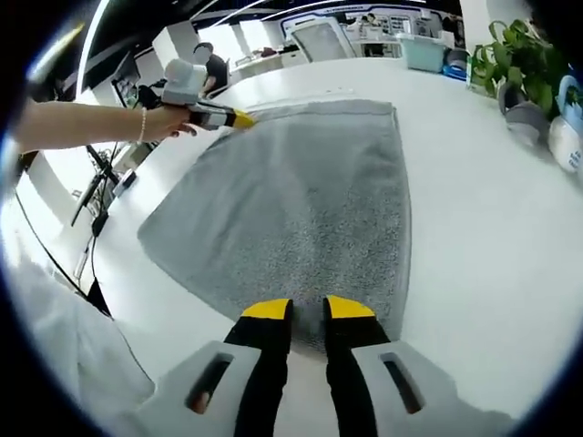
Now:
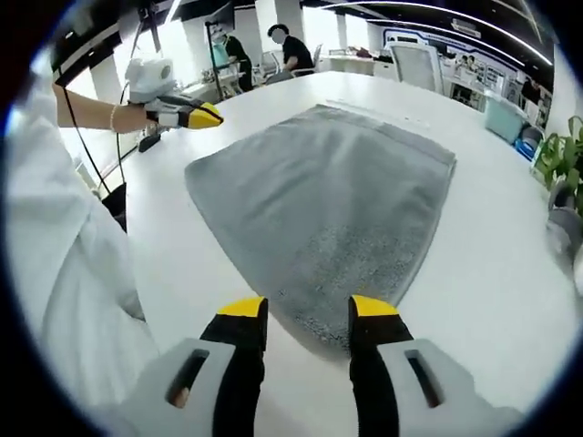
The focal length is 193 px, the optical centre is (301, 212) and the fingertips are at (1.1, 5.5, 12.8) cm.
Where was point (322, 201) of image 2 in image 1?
[278, 206]
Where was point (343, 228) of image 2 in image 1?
[313, 223]
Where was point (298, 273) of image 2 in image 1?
[287, 292]
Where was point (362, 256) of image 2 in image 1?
[346, 243]
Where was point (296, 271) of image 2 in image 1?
[284, 292]
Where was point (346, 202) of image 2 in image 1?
[303, 195]
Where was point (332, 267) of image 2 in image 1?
[321, 269]
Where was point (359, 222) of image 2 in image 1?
[325, 210]
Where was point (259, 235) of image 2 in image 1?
[230, 270]
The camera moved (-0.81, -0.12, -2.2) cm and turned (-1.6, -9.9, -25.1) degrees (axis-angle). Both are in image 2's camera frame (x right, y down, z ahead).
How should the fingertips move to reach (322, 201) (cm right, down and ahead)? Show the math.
In image 1: (278, 206)
Lens distortion: small
Corrected for the turn = (278, 206) rotated by (1.6, 9.9, 25.1) degrees = (316, 199)
Parallax in x = 316 - 322 = -6 px, too small to triangulate
Depth by eye ≈ 20.8 cm
Right of the camera = (x - centre x) × depth / focal length = (322 - 301) × 20.8 / 193 = 2.3 cm
Down from the camera = (y - centre y) × depth / focal length = (201 - 212) × 20.8 / 193 = -1.2 cm
From the fingertips = (right, down, depth) - fingertips = (2.3, -1.2, 20.8) - (1.1, 5.5, 12.8) = (1.2, -6.7, 8.0) cm
Between the fingers? no
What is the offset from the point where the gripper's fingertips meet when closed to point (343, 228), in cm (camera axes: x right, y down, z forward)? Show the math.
In image 1: (313, 223)
Lens distortion: small
Corrected for the turn = (313, 223) rotated by (1.6, 9.9, 25.1) degrees = (341, 229)
Parallax in x = 341 - 343 = -2 px, too small to triangulate
Depth by eye ≈ 18.3 cm
Right of the camera = (x - centre x) × depth / focal length = (343 - 301) × 18.3 / 193 = 4.0 cm
Down from the camera = (y - centre y) × depth / focal length = (228 - 212) × 18.3 / 193 = 1.5 cm
From the fingertips = (right, down, depth) - fingertips = (4.0, 1.5, 18.3) - (1.1, 5.5, 12.8) = (2.9, -4.0, 5.5) cm
Between the fingers? no
